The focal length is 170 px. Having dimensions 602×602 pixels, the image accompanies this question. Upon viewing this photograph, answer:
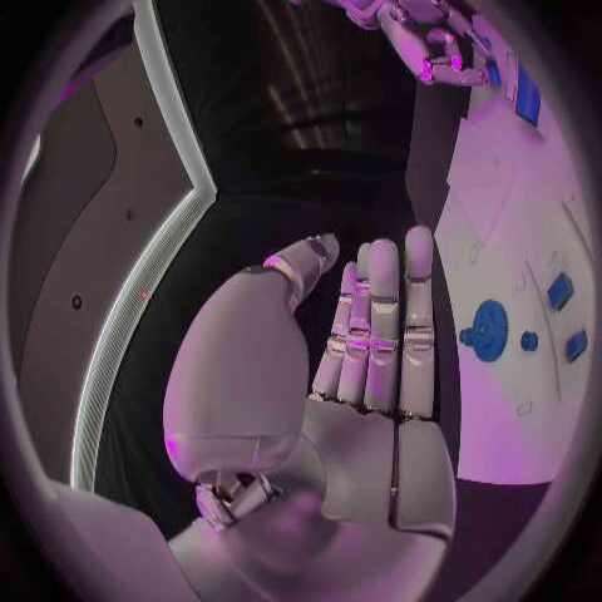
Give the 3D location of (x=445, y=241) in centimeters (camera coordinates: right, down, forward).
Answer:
(29.8, -10.2, 27.5)

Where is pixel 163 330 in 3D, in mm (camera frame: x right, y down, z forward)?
(-801, 131, 779)

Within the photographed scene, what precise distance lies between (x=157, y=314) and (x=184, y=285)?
0.245 m

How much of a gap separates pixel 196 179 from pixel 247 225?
0.651 metres

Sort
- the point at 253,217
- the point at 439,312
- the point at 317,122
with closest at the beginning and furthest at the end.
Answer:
the point at 439,312, the point at 317,122, the point at 253,217

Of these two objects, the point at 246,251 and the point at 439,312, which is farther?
the point at 246,251

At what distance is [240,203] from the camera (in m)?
1.084

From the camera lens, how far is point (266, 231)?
897 mm

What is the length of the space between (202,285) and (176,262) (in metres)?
0.380

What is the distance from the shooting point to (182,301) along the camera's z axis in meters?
0.836

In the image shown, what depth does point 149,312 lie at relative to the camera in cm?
84.3

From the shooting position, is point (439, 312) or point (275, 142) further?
point (275, 142)

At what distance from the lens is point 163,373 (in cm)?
68.4

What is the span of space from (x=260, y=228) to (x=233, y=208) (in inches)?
13.72

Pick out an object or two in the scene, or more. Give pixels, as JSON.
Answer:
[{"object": "disc", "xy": [488, 329]}]

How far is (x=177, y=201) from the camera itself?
0.995 meters

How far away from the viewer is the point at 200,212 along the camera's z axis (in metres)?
1.142

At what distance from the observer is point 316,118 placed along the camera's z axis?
2.271 ft
